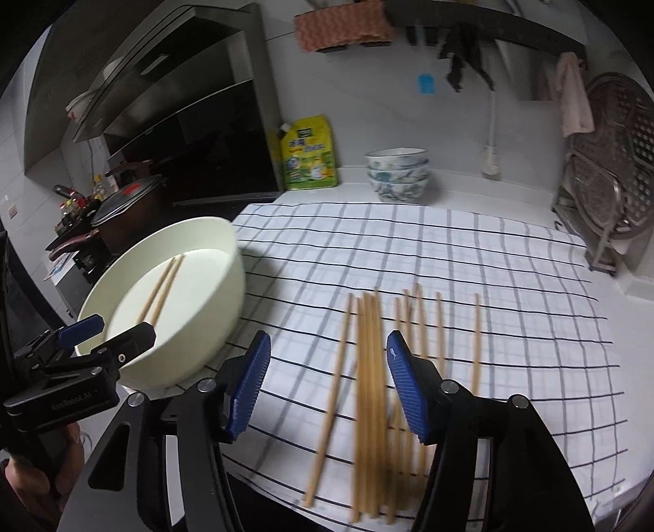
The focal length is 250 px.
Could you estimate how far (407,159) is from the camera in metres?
0.370

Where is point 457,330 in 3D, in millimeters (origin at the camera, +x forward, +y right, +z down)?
(240, 138, 55)

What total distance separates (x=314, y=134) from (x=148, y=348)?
54.2 centimetres

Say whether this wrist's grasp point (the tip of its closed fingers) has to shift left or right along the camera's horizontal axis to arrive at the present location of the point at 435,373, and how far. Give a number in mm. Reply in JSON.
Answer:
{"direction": "right", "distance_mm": 38}

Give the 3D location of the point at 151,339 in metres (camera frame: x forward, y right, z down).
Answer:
(0.135, -0.120, 0.041)

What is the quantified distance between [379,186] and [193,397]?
43.2 centimetres

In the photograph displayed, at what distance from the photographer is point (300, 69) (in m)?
0.413

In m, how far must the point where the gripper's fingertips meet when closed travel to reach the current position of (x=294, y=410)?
0.117

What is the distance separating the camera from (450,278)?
29.7 centimetres

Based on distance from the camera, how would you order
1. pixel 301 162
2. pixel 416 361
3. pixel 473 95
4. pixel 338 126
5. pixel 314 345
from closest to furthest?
pixel 416 361
pixel 314 345
pixel 473 95
pixel 338 126
pixel 301 162

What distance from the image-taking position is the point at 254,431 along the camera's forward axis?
0.189 metres

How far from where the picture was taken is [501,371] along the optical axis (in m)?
0.194

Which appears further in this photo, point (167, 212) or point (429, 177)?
point (429, 177)

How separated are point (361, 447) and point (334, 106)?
590 millimetres

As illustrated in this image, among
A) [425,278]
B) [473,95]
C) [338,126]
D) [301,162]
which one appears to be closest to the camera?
[425,278]

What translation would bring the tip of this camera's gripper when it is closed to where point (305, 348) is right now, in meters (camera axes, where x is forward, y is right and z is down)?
(0.126, -0.025, 0.035)

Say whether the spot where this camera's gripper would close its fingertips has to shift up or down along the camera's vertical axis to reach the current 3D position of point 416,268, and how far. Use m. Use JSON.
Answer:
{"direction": "up", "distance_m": 0.051}

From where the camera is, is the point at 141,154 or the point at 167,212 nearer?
the point at 167,212

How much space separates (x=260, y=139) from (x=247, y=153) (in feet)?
0.182

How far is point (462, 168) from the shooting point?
17.68 inches

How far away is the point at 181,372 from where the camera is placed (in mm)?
214

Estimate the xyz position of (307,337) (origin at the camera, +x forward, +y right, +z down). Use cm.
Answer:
(26.5, -2.2, 6.3)

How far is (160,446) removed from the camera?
0.055 metres

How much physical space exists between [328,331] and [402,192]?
0.930ft

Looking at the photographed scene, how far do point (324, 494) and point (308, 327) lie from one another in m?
0.176

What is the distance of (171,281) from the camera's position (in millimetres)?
340
